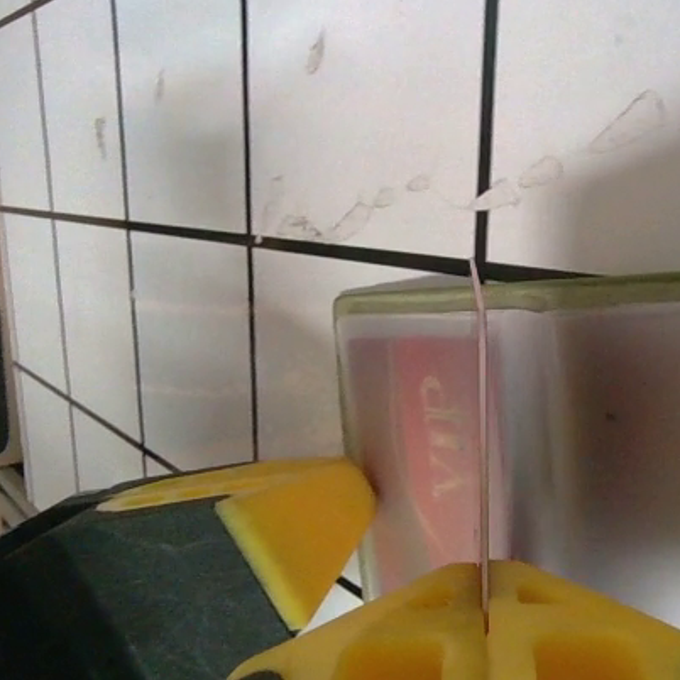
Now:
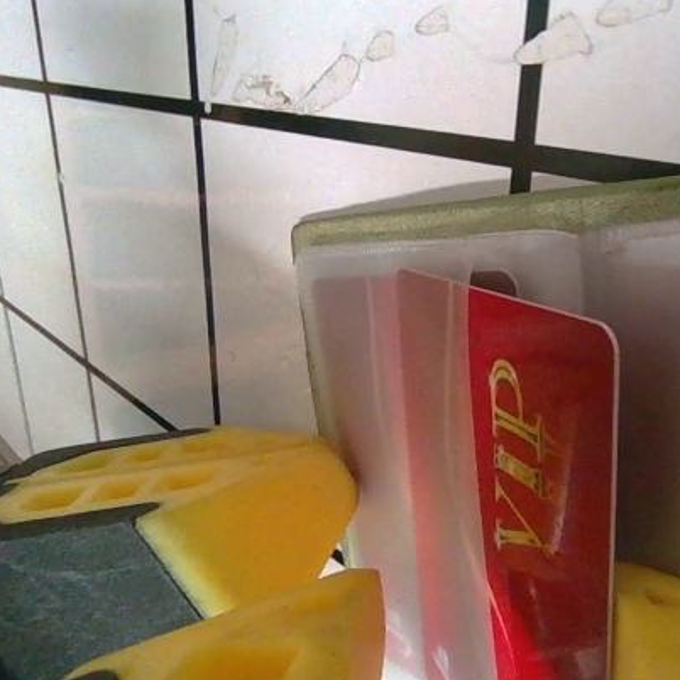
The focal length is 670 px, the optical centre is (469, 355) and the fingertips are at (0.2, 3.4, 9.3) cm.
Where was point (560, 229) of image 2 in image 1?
[526, 308]
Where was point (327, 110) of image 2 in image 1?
[347, 241]
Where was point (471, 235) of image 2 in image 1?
[462, 311]
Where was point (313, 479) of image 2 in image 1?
[343, 487]
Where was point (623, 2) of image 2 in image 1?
[533, 173]
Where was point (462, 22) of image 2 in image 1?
[437, 184]
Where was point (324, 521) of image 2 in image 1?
[351, 519]
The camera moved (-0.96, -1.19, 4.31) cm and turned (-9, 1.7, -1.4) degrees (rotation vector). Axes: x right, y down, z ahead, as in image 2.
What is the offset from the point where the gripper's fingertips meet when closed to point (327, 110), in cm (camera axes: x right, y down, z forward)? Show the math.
Match in image 1: (347, 241)
Lens distortion: small, but the point shifts too little to triangulate reliably
Depth: about 12.9 cm
Right of the camera = (x - centre x) * depth / focal length = (327 - 469) * 12.9 / 670 = -2.7 cm
Down from the camera = (y - centre y) * depth / focal length = (110 - 355) * 12.9 / 670 = -4.7 cm
Offset = (right, down, depth) - fingertips = (-2.7, -4.7, 12.9) - (0.2, 3.4, 9.3) = (-2.9, -8.1, 3.6) cm
Between the fingers? no
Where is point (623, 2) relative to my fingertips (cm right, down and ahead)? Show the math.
Match in image 1: (533, 173)
Lens distortion: small
Corrected for the turn = (533, 173) rotated by (9, -1.7, 1.4) degrees = (522, 56)
Parallax in x = 522 - 623 = -101 px
Pixels from centre = 522 - 469 = 53 px
Depth = (focal length * move right - pixels from centre * move ahead) / parallax = (670 * (-0.96) - 53 * 4.31) / (-101) = (-643.2 - 228.43) / (-101) = -871.63 / (-101) = 8.6 cm
Right of the camera = (x - centre x) * depth / focal length = (623 - 469) * 8.6 / 670 = 2.0 cm
Down from the camera = (y - centre y) * depth / focal length = (2 - 355) * 8.6 / 670 = -4.5 cm
Offset = (right, down, depth) - fingertips = (2.0, -4.5, 8.6) - (0.2, 3.4, 9.3) = (1.8, -7.9, -0.7) cm
Between the fingers? no
